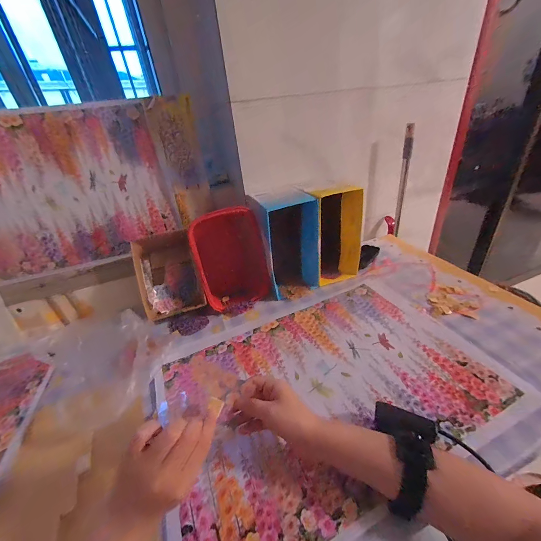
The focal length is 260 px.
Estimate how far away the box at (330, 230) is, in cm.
62.9
